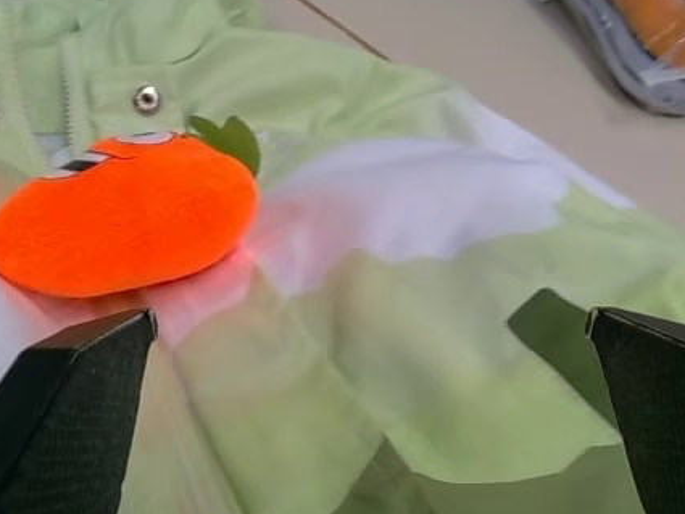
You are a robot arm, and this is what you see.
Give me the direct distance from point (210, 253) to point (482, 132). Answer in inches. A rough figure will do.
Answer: Roughly 5 inches
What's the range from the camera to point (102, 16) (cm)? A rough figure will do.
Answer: Roughly 31 centimetres
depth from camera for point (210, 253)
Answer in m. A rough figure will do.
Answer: Roughly 0.18 metres
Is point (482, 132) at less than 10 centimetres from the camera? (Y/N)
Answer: N
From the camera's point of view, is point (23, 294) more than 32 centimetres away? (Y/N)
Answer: N
